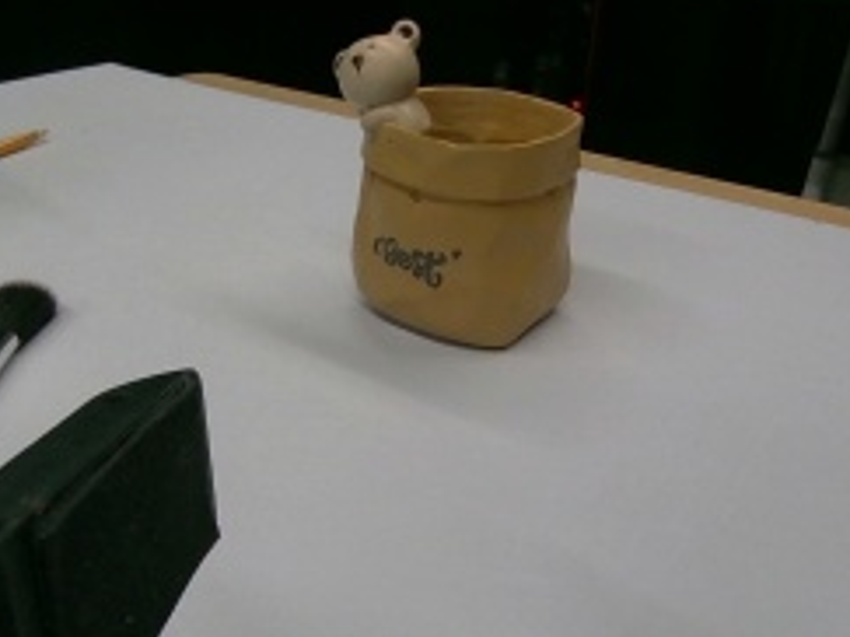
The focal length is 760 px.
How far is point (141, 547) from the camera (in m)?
0.08
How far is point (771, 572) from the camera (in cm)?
19.8
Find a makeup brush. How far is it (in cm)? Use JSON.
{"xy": [19, 309], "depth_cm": 27.6}
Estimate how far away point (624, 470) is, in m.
0.23
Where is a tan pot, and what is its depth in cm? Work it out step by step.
Position in the image: (459, 253)
Endpoints: (363, 206), (569, 224)
Apparent size = √((569 − 363)² + (224 − 206)²) = 207 px
Physical size ≈ 7.5 cm
Depth = focal length × physical size ÷ apparent size = 760 × 7.5 ÷ 207 = 27.5 cm
